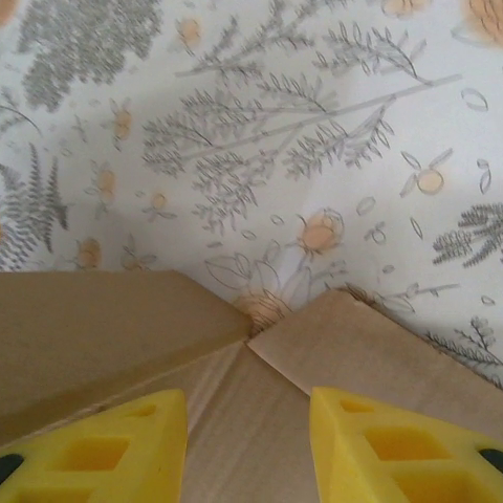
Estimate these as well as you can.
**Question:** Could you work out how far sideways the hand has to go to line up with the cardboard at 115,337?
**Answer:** About 3.8 cm to the left.

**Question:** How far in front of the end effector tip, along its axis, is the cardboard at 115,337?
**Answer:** Close to 2.9 cm.

